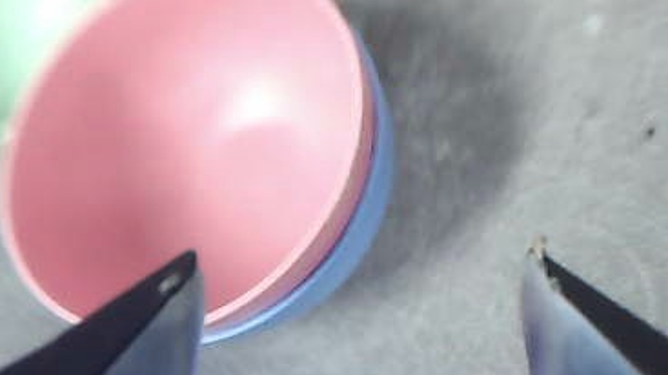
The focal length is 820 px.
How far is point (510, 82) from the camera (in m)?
0.361
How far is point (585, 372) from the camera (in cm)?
9.2
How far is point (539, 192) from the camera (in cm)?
33.8
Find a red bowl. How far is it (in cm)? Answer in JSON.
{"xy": [188, 128], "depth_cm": 38.5}
